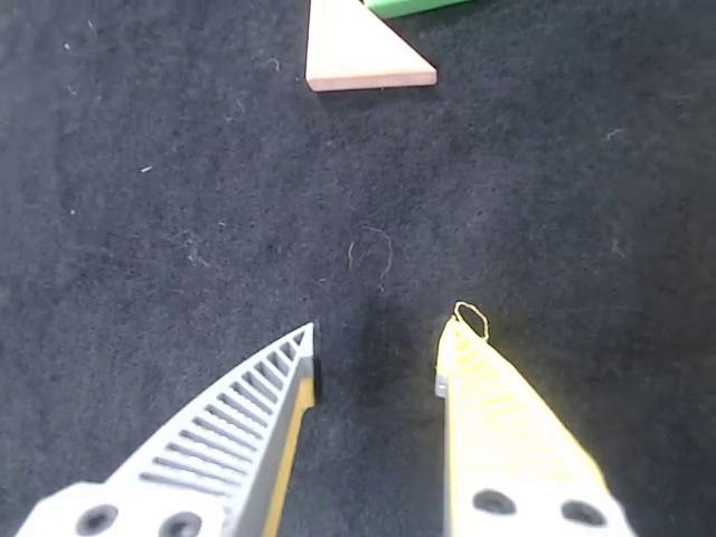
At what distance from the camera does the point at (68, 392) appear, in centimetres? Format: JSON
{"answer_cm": 16.7}

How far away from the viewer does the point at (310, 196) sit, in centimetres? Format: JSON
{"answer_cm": 15.2}

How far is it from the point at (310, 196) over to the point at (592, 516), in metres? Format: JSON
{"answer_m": 0.109}

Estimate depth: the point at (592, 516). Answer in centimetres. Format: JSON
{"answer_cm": 7.2}

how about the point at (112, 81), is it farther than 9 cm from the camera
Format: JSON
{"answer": true}

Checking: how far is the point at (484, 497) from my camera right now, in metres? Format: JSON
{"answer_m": 0.075}

